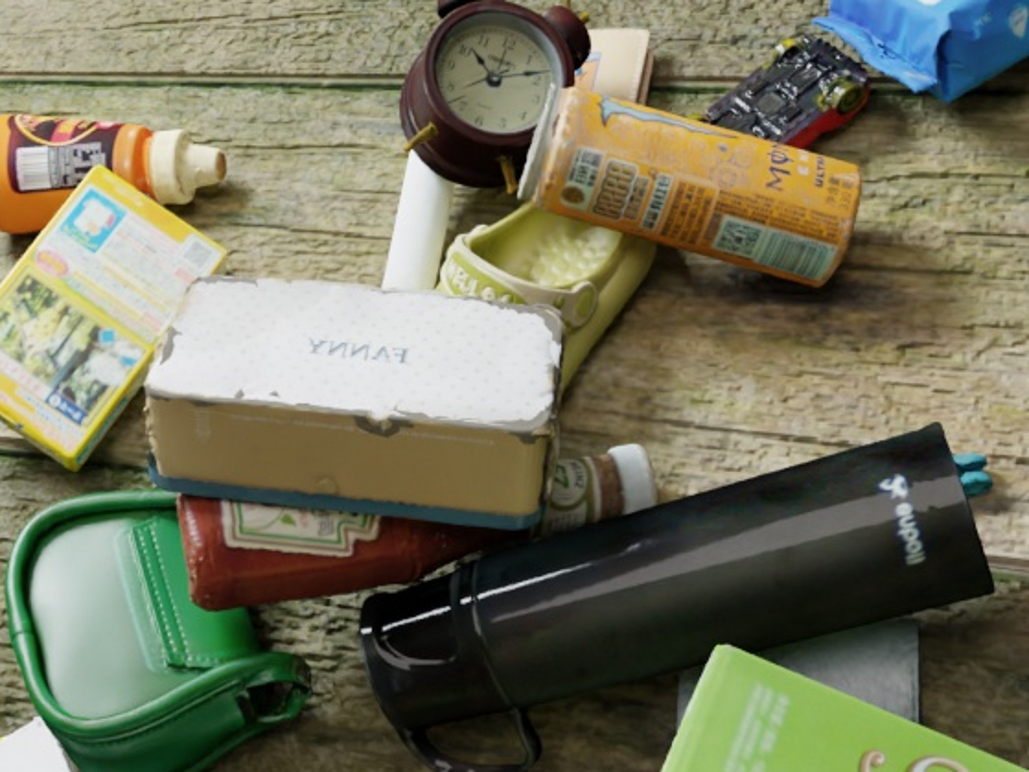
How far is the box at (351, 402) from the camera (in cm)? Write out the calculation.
Opposite edges: (146, 375), (556, 421)
Physical size ≈ 17.1 cm
Apparent size = √((556 − 146)² + (421 − 375)²) = 413 px
Focal length ≈ 1690 px
Depth = focal length × physical size ÷ apparent size = 1690 × 17.1 ÷ 413 = 70.0 cm
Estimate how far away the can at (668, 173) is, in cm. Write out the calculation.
Opposite edges: (534, 139), (852, 232)
Physical size ≈ 15.1 cm
Apparent size = √((852 − 534)² + (232 − 139)²) = 331 px
Depth = focal length × physical size ÷ apparent size = 1690 × 15.1 ÷ 331 = 77.1 cm
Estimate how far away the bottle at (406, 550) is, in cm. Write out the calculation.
Opposite edges: (183, 556), (657, 498)
Physical size ≈ 20.7 cm
Apparent size = √((657 − 183)² + (556 − 498)²) = 478 px
Depth = focal length × physical size ÷ apparent size = 1690 × 20.7 ÷ 478 = 73.2 cm
